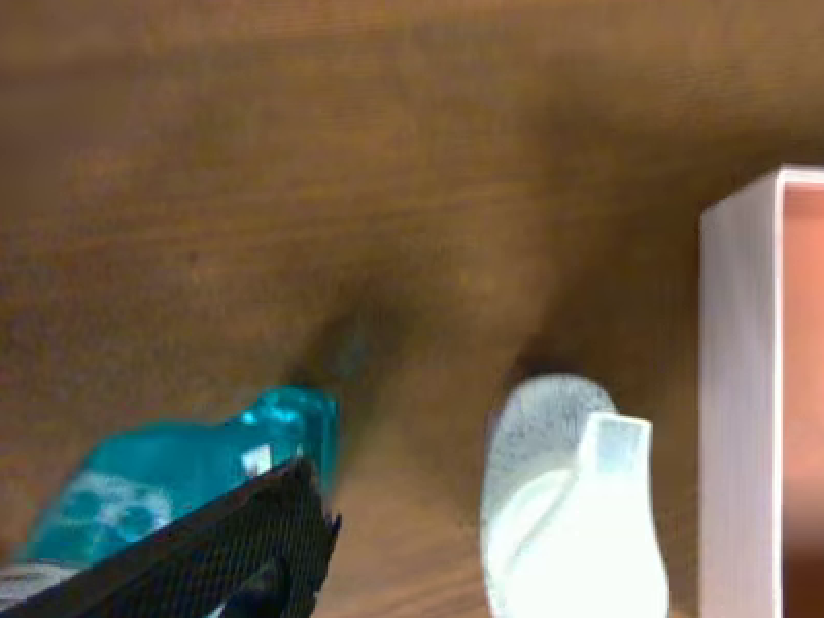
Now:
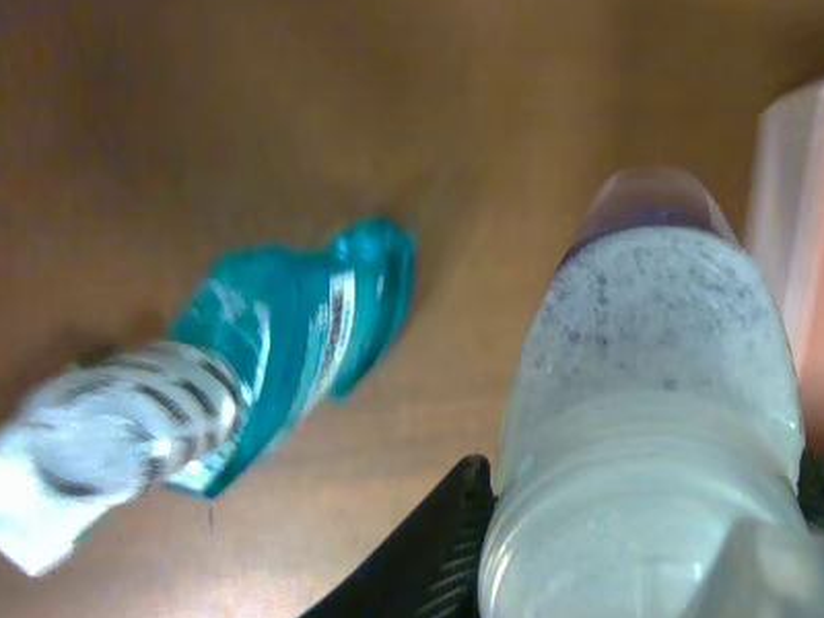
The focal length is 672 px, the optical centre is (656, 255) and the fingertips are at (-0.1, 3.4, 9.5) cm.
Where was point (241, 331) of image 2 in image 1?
[128, 533]
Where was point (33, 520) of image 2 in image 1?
out of view
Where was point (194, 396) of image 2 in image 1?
out of view
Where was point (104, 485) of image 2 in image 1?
out of view
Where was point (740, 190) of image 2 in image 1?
[684, 300]
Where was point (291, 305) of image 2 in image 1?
[197, 490]
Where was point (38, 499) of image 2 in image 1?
out of view
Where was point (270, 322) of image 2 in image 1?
[168, 514]
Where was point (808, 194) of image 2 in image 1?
[757, 292]
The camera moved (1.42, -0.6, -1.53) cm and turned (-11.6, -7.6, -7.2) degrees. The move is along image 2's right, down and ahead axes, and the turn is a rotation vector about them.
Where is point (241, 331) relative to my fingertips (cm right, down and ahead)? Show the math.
Same point in image 1: (128, 533)
Lens distortion: small, but the parallax is too slight for a reliable depth
Depth ≈ 18.5 cm
Right of the camera ≈ -11.6 cm
Down from the camera ≈ 2.1 cm
Offset = (right, down, depth) - fingertips = (-11.6, 2.1, 18.5) - (-0.1, 3.4, 9.5) = (-11.5, -1.3, 9.0) cm
Between the fingers? no
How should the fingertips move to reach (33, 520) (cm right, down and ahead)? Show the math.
Same point in image 1: out of view, so can't triangulate
Depth ≈ 14.7 cm
Right of the camera ≈ -13.8 cm
Down from the camera ≈ 5.9 cm
Offset = (right, down, depth) - fingertips = (-13.8, 5.9, 14.7) - (-0.1, 3.4, 9.5) = (-13.7, 2.5, 5.2) cm
Between the fingers? no
